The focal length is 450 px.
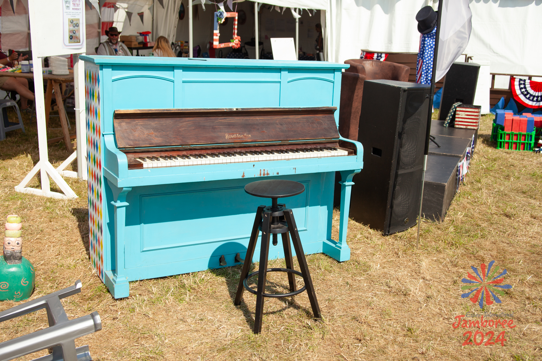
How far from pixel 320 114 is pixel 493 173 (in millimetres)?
3853

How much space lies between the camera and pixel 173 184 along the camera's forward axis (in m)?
3.07

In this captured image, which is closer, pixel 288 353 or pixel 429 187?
pixel 288 353

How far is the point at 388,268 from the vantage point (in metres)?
3.61

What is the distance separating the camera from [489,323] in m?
2.87

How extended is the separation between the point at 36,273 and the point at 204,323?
1.43 m

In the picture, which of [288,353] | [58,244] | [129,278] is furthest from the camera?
[58,244]

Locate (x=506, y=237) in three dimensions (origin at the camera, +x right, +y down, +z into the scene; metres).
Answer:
(2.19, 0.53, 4.25)

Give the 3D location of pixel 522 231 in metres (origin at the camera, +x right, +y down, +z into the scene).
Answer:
(2.43, 0.49, 4.39)

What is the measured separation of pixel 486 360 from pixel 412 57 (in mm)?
9295

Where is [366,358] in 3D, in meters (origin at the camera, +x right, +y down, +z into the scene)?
(0.53, 0.98, 2.51)

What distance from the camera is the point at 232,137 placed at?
9.98 ft

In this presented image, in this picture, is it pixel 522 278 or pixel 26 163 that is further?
pixel 26 163

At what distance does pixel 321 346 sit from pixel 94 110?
2.04 meters

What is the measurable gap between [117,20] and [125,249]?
402 inches

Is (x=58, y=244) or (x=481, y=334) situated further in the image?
(x=58, y=244)

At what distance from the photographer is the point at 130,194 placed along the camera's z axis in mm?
2953

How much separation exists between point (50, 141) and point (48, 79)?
104cm

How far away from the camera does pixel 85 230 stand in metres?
4.09

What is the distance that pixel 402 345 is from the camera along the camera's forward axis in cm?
263

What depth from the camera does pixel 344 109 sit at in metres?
5.18

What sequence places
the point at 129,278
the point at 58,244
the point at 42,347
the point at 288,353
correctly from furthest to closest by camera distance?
the point at 58,244 > the point at 129,278 > the point at 288,353 > the point at 42,347

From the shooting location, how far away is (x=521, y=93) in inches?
360
